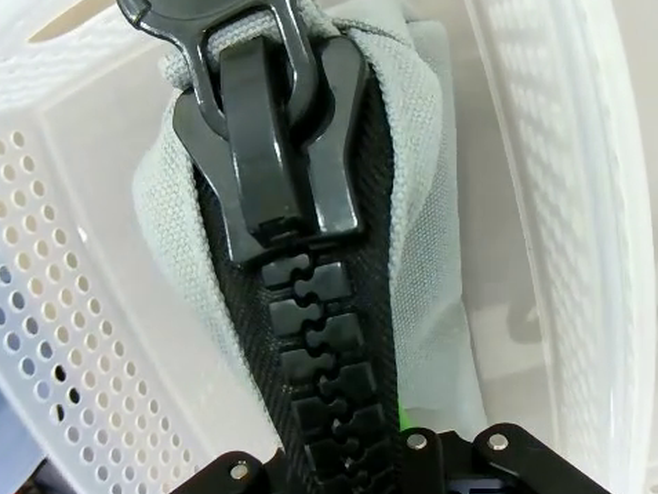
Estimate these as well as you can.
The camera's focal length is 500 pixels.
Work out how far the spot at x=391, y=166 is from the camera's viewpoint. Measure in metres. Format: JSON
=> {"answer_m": 0.084}
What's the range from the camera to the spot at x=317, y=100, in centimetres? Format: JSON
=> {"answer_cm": 8.1}
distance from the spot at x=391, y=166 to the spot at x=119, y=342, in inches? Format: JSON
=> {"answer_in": 7.2}
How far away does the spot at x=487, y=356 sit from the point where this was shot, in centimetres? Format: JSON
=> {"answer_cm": 19.6}
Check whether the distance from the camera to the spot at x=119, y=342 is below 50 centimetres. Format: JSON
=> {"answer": true}
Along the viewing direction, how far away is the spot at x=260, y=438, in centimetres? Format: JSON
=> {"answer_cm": 24.1}
